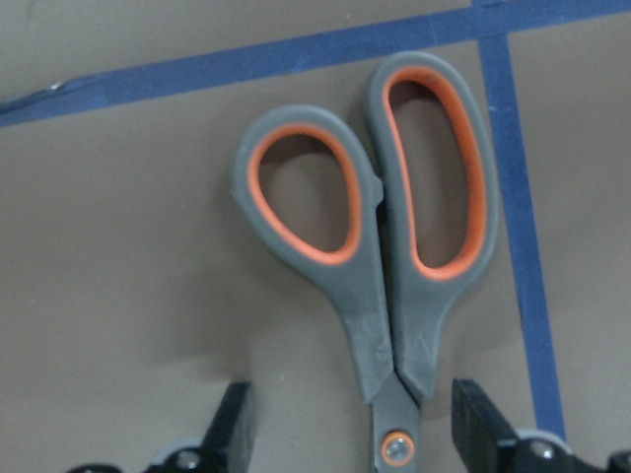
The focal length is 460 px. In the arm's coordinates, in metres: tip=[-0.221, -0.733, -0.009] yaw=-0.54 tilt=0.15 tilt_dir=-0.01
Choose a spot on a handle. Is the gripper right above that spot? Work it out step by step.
Handle: pixel (424, 293)
Going straight down, the gripper lands at: (351, 402)
Offset right in the picture ≈ 0.019 m
Offset up in the picture ≈ 0.040 m
Picture right, in the arm's axes = (cos(yaw), sin(yaw)) = (cos(-0.54), sin(-0.54)) = (0.858, -0.514)
Picture up, in the arm's axes = (-sin(yaw), cos(yaw)) = (0.514, 0.858)
Move = offset right × picture right + offset up × picture up = 0.019 × (0.858, -0.514) + 0.040 × (0.514, 0.858) = (0.037, 0.025) m
Goal = tip + move = (-0.221, -0.733) + (0.037, 0.025) = (-0.184, -0.708) m
Length of the move = √(0.037² + 0.025²) = 0.045 m
Lined up (within 0.02 m)? 0.045 ≥ 0.02, so no
